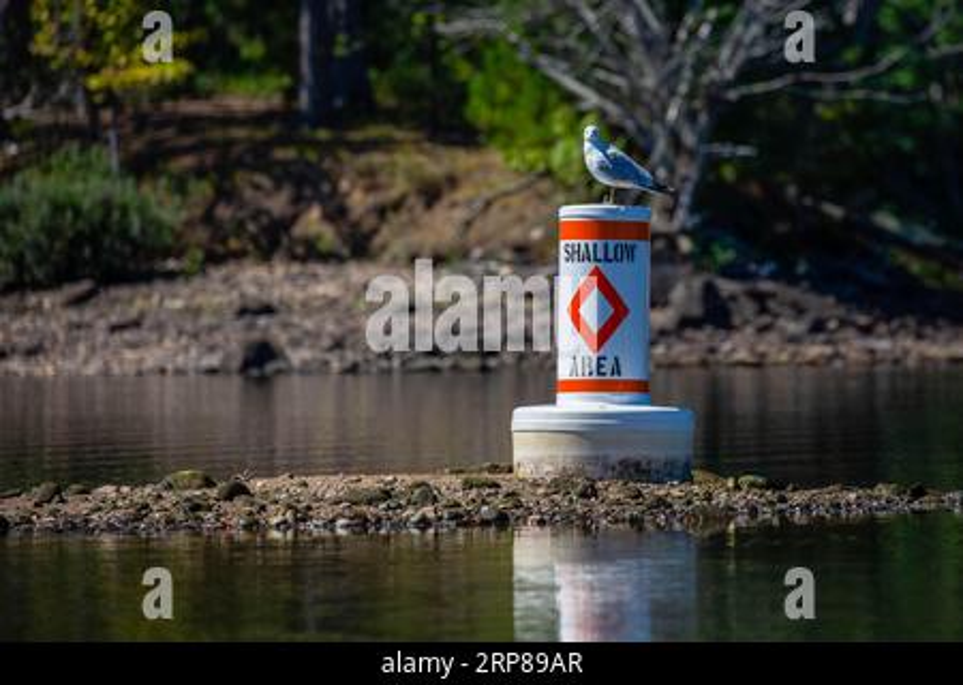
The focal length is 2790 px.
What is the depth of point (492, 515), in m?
23.703
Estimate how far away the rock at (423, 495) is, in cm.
2446.9
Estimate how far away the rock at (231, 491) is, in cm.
2500.8
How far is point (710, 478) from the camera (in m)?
26.125
